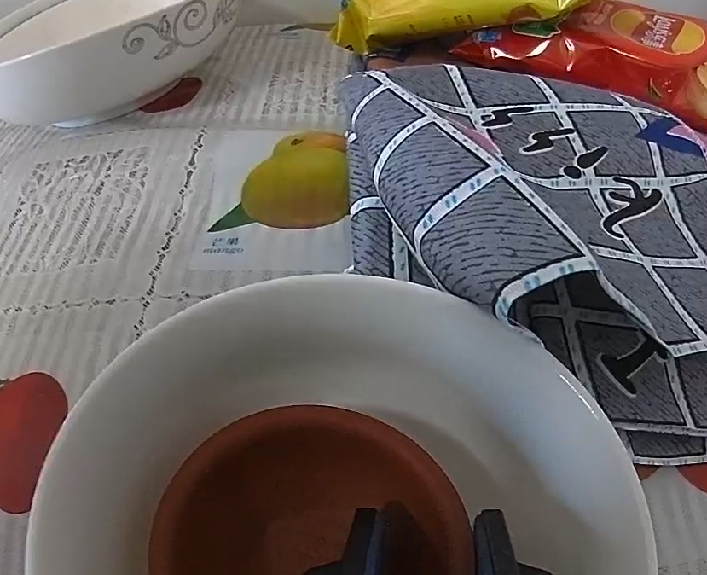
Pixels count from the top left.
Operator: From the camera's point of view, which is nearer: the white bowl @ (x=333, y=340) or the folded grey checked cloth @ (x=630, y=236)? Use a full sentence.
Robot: In the comparison between the white bowl @ (x=333, y=340) and the folded grey checked cloth @ (x=630, y=236), the closer to the camera is the white bowl.
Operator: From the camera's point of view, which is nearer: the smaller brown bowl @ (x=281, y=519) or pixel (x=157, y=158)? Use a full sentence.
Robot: In the comparison between the smaller brown bowl @ (x=281, y=519) and pixel (x=157, y=158), the closer to the camera is the smaller brown bowl @ (x=281, y=519).
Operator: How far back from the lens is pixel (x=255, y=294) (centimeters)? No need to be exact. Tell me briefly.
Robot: The camera sees pixel (x=255, y=294) at a depth of 12cm.
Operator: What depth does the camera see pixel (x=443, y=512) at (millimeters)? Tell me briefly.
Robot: The depth of pixel (x=443, y=512) is 100mm.
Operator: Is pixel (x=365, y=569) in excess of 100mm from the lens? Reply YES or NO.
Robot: NO
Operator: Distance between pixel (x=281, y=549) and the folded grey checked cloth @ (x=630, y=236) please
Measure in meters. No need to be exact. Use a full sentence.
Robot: The real-world distance between pixel (x=281, y=549) and the folded grey checked cloth @ (x=630, y=236) is approximately 0.16m.
